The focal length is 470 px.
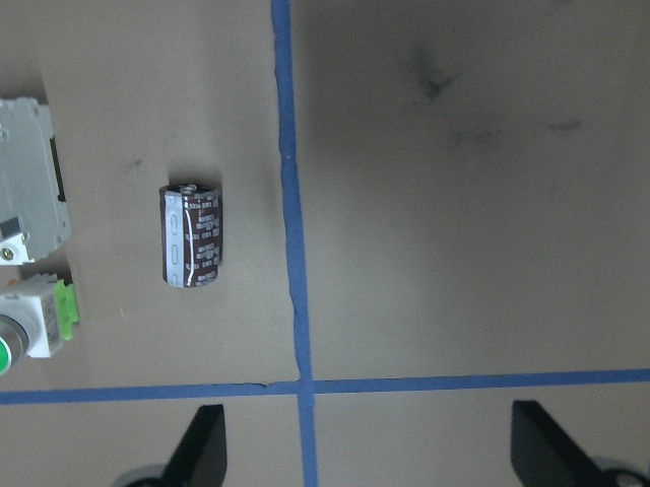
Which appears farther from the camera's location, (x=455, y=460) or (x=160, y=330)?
(x=455, y=460)

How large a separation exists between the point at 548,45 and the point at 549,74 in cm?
1.5

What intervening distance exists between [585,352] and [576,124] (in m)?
0.145

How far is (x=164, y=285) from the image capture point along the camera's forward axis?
0.284 m

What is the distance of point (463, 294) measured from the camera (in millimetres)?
287

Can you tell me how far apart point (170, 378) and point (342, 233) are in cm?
14.8

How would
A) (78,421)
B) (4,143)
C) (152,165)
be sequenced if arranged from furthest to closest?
(78,421)
(152,165)
(4,143)

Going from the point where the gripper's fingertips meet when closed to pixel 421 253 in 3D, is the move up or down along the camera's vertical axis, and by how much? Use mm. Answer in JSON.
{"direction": "up", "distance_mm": 52}

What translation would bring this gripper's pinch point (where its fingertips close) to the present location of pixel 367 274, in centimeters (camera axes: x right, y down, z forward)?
(1.1, -3.9, 12.2)

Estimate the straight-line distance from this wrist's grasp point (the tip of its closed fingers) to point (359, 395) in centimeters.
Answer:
15.4

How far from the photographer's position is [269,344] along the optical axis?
296 millimetres

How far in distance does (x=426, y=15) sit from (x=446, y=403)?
235 mm

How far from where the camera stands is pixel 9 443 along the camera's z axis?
0.318m

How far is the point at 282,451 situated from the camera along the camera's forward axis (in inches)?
12.65

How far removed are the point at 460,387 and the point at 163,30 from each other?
27.4 centimetres

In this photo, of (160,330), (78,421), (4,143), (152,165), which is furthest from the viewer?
(78,421)

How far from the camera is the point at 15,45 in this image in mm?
243

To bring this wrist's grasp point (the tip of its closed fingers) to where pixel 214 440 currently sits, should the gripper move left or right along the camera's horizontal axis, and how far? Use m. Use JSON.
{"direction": "left", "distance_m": 0.044}

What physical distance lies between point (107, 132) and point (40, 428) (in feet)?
0.683

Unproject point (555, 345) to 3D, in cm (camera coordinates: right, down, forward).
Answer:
(14.3, 6.5, 29.8)

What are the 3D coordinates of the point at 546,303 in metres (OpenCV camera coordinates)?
(0.134, 0.038, 0.289)

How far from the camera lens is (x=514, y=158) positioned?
0.262 meters

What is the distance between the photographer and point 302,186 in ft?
0.873

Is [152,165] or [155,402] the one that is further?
[155,402]

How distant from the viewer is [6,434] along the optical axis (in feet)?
1.037

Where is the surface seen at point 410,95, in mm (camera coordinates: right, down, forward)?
(44, -79, 252)

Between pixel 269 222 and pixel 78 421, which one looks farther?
pixel 78 421
